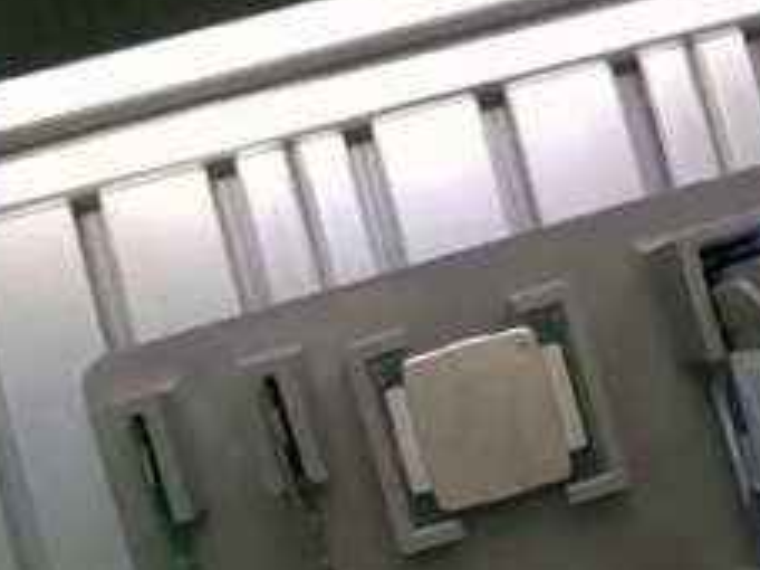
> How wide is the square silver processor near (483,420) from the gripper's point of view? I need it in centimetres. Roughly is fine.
5 centimetres.
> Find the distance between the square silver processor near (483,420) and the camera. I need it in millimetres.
354 millimetres.
